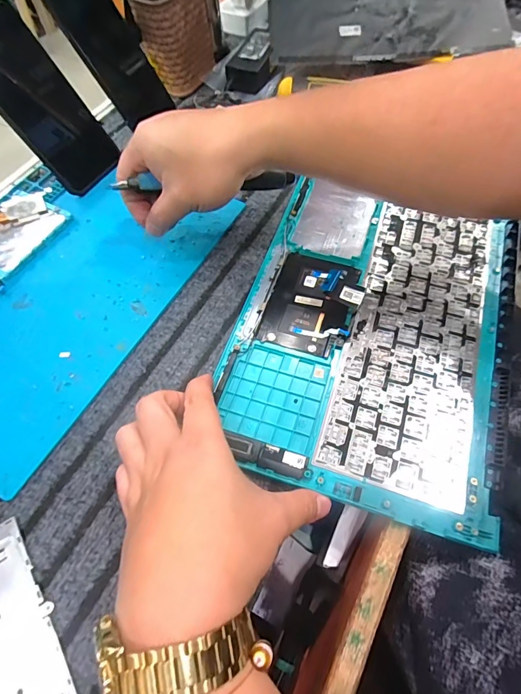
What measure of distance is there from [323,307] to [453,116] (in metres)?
0.170

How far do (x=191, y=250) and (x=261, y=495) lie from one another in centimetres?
26.6

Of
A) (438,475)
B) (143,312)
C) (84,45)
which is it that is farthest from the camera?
(84,45)

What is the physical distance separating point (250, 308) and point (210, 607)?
0.243 m

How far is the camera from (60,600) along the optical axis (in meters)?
0.267

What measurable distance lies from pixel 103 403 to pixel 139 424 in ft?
0.248

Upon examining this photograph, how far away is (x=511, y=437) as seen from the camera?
29.4 cm

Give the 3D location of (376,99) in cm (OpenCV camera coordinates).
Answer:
(7.9, -16.7, 26.9)

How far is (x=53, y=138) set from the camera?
42.4 cm

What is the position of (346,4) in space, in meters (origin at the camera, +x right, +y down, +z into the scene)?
(0.114, -0.454, 0.530)

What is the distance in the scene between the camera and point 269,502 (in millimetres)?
235

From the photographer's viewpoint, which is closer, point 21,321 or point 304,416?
point 304,416

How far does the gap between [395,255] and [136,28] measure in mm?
417

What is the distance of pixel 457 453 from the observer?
295 mm

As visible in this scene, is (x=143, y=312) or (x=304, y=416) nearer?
(x=304, y=416)

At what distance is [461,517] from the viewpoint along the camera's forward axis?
10.75 inches

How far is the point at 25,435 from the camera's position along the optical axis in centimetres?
32.3

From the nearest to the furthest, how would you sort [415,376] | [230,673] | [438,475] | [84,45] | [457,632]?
[230,673], [457,632], [438,475], [415,376], [84,45]

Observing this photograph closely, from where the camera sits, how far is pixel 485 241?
39.3 centimetres

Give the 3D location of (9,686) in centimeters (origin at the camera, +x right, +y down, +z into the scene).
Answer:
(-15.2, 20.7, 24.5)

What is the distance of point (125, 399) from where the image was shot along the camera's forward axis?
13.22 inches

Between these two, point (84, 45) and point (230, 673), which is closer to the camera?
point (230, 673)

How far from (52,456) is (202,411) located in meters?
0.139
